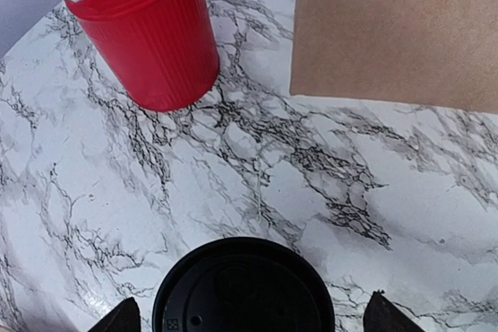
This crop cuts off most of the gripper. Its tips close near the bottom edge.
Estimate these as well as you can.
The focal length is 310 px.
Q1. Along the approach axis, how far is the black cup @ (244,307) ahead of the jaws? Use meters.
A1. Along the gripper's pointing direction, the black cup @ (244,307) lies ahead of the fingertips by 0.023 m.

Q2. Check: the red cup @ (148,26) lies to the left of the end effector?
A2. Yes

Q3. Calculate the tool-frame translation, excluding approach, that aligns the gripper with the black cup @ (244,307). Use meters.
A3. The in-plane displacement from the gripper axis to the black cup @ (244,307) amounts to 0.003 m to the left and 0.025 m down.

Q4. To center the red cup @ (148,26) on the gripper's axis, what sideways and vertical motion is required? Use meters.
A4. To line the gripper up with the red cup @ (148,26) in its own frame, it should move 0.070 m to the left and 0.086 m up.

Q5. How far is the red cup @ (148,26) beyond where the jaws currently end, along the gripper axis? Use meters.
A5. For the fingertips to be even with the red cup @ (148,26), the arm must advance 0.152 m.

